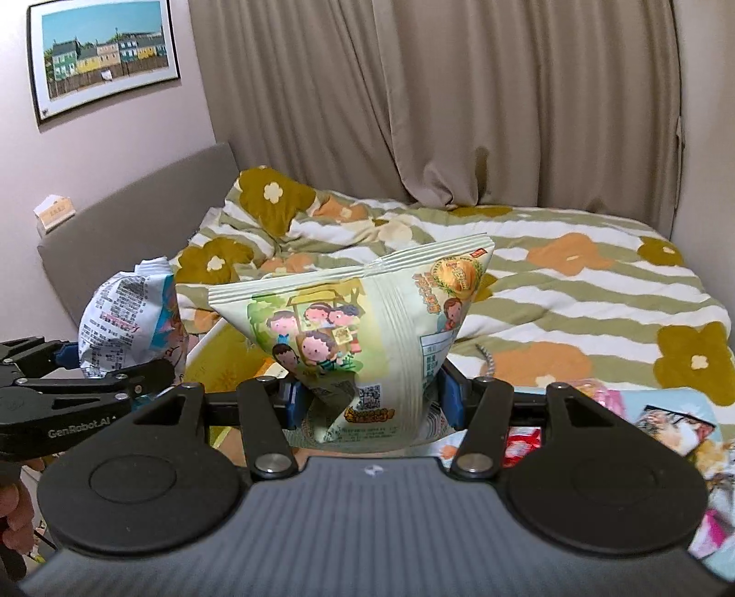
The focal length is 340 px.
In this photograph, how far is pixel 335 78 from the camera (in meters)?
1.236

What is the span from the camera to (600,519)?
36 millimetres

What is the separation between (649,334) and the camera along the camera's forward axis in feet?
1.976

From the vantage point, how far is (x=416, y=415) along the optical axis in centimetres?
11.0

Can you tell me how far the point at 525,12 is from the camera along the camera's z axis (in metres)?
0.860

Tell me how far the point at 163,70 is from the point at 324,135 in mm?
854

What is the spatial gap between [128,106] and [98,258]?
66.0 cm

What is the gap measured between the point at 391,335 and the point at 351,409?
0.028 meters

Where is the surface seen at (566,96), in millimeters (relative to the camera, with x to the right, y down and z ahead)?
(742, -723, 1008)

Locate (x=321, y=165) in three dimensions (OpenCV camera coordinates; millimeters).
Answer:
(-237, -564, 1522)

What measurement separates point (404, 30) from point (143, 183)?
3.766 ft

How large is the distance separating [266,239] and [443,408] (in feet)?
3.896

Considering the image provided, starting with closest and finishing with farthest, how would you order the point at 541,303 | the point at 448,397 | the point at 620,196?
the point at 448,397, the point at 541,303, the point at 620,196

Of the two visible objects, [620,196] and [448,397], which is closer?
[448,397]

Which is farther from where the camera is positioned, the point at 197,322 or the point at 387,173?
the point at 387,173

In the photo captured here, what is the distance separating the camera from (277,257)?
1.181m

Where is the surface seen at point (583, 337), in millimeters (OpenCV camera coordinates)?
(480, 117, 665)

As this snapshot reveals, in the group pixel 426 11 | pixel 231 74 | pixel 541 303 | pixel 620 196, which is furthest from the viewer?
pixel 231 74

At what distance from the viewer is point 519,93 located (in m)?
1.049

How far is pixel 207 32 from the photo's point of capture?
118.5 centimetres

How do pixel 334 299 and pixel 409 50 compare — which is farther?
pixel 409 50

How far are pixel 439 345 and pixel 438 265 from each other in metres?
0.027

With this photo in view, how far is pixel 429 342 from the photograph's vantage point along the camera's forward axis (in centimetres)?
10.6
